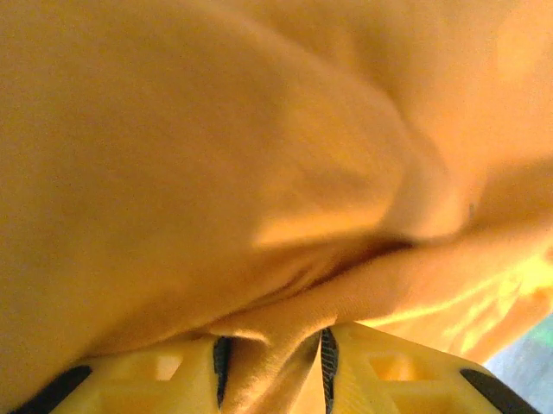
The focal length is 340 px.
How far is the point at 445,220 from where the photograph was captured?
106mm

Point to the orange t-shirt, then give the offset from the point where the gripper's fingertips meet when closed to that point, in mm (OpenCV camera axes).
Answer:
[217,155], offset (-11, -45, -28)

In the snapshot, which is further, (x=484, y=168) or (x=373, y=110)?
(x=484, y=168)

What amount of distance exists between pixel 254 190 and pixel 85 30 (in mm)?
39

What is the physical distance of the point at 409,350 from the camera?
0.072 meters

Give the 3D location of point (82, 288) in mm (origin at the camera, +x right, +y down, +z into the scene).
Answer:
(-35, 14, 62)

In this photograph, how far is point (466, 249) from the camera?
114 mm

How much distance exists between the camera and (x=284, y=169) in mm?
73

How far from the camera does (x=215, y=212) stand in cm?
6.9

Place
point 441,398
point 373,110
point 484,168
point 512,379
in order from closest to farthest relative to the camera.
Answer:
1. point 441,398
2. point 373,110
3. point 484,168
4. point 512,379

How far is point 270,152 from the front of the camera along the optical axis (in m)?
0.070

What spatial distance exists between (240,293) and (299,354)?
0.032 metres

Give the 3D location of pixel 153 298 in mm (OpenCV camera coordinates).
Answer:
(-24, 19, 71)

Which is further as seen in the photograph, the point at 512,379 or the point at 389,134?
the point at 512,379

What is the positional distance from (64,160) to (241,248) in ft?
0.122

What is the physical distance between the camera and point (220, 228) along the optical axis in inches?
2.78

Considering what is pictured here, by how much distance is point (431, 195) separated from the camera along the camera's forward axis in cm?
9.7
